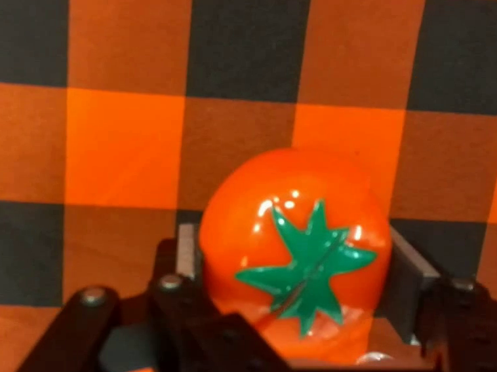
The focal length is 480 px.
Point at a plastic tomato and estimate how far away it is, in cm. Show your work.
Pixel: (295, 228)
Opposite edges: (199, 231), (385, 272)
Span in the image = √((385 - 199)² + (272 - 231)²) = 190 px
Actual span ≈ 5.6 cm
Depth = focal length × actual span / span in the image = 480 × 5.6 / 190 = 14.1 cm
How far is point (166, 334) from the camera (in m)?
0.11
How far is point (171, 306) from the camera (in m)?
0.11
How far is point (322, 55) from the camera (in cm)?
17.0
